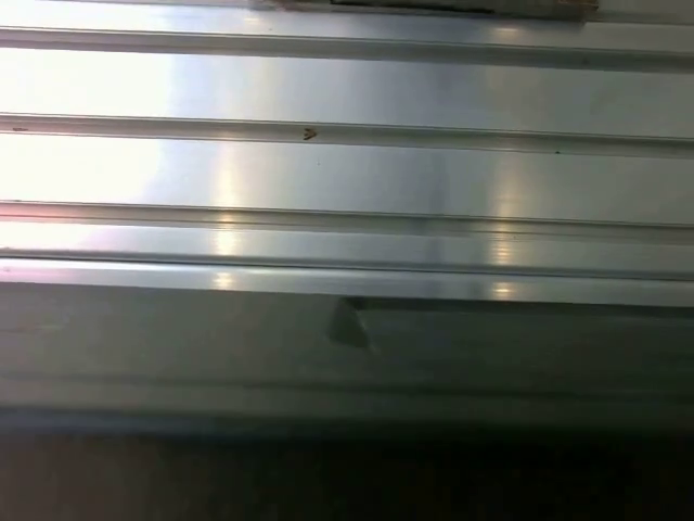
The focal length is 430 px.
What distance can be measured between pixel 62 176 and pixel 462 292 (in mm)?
198

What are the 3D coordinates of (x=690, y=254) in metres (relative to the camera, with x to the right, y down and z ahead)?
(0.169, -0.005, 0.208)

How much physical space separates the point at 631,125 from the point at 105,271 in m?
0.262

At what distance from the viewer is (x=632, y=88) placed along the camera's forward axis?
0.646 feet

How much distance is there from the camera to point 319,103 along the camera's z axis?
19.7cm

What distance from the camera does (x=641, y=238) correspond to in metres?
0.209

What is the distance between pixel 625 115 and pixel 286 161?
158 mm

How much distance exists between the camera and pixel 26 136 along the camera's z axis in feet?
0.641

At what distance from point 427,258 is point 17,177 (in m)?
0.196

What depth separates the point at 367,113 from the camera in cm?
19.7

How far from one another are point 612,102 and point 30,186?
0.888 ft

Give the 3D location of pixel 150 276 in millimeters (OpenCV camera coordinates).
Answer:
(-97, 5, 214)

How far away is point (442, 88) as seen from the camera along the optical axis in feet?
0.647

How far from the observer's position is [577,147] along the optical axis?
0.201m

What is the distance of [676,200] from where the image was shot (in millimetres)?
201

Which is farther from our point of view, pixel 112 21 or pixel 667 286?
pixel 667 286

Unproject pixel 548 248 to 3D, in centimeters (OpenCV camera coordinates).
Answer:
(10.1, -0.9, 21.3)

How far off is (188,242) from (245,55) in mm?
91

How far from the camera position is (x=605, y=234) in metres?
0.210

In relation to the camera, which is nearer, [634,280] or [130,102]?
[130,102]
